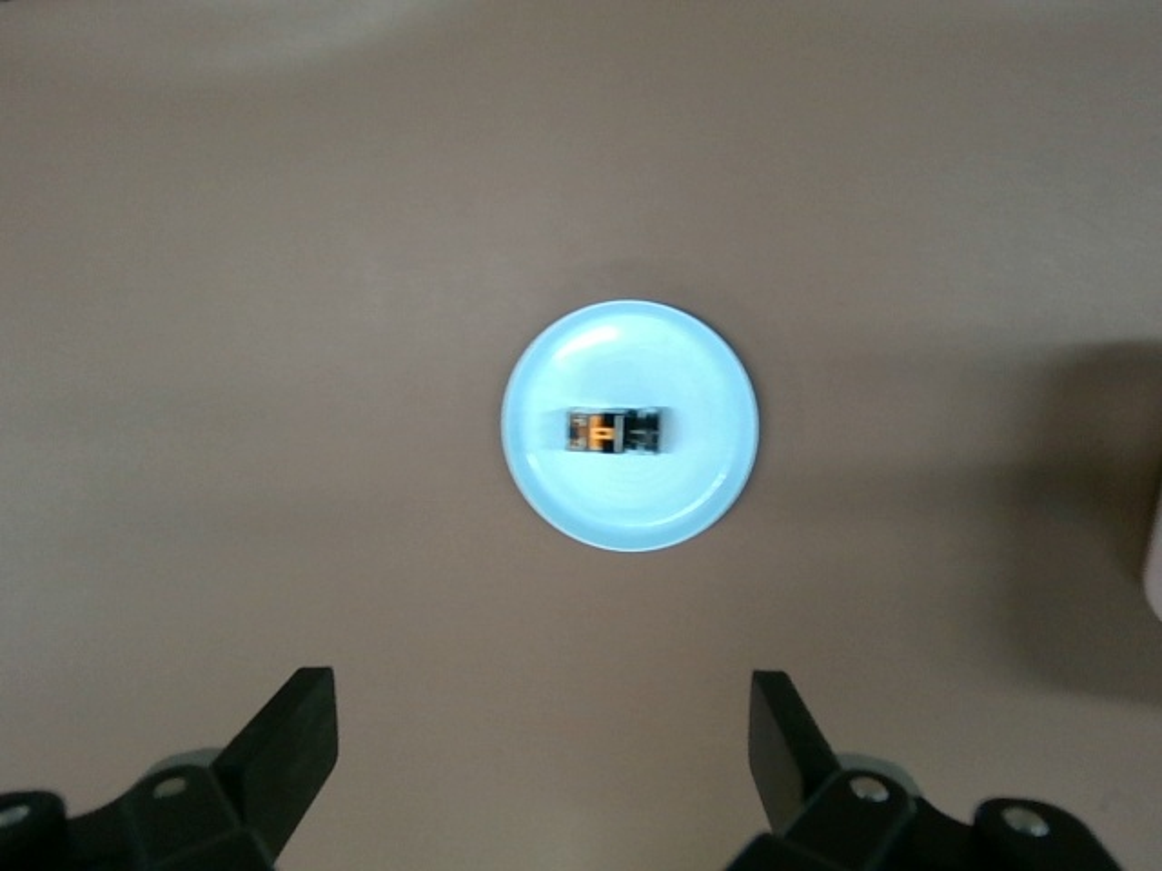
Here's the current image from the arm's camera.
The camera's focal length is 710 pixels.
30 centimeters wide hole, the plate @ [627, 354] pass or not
Yes.

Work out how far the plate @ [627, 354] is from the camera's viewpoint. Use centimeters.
Approximately 51.9 centimeters.

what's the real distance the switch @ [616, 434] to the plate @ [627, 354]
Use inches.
Approximately 2.5 inches.

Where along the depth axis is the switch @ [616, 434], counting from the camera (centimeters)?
Approximately 49.8 centimeters.

